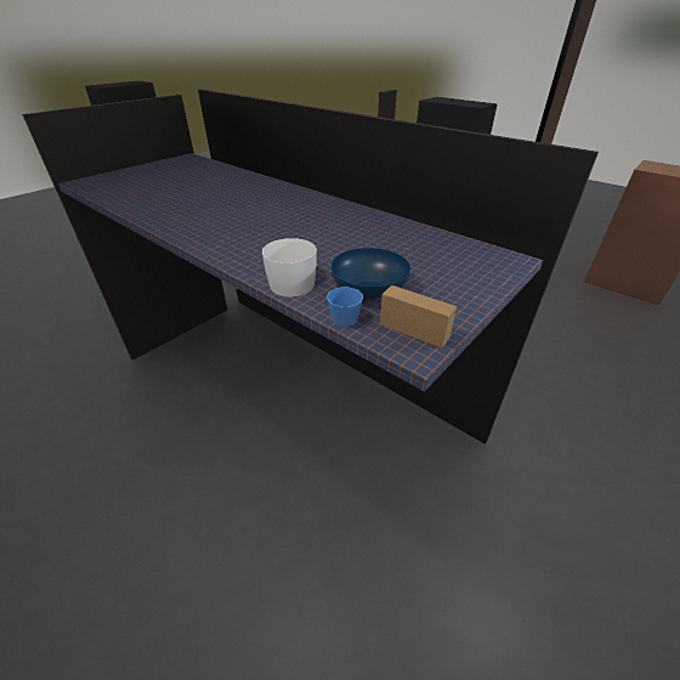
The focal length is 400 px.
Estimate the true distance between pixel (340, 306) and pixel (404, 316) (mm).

123 mm

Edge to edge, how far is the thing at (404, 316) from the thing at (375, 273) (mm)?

20 mm

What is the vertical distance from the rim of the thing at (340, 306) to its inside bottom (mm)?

47 mm

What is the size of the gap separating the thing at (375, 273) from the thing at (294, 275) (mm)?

34 mm

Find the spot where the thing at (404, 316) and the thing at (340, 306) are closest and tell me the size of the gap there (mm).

38 mm

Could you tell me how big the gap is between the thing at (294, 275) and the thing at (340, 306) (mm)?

88 mm

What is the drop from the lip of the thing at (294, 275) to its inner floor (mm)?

83 mm

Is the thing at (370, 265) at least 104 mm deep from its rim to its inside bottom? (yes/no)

no

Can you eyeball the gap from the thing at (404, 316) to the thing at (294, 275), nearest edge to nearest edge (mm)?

186 mm

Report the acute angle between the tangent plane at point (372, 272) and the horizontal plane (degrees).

31 deg

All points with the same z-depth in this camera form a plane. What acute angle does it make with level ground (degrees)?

51 deg

